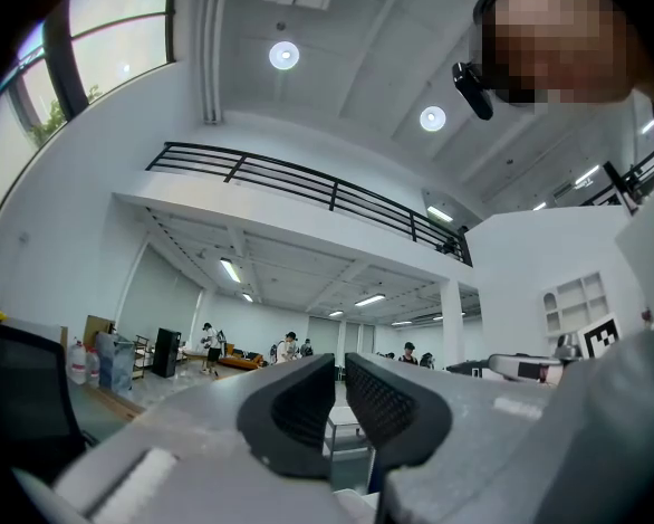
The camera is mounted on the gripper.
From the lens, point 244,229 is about two hundred twenty-six centimetres away.
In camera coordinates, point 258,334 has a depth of five hundred forty-three centimetres.
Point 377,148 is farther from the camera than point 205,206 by one hundred fifty-two centimetres.
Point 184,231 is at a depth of two hundred fifty-eight centimetres.
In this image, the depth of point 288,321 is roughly five hundred eighty-seven centimetres.
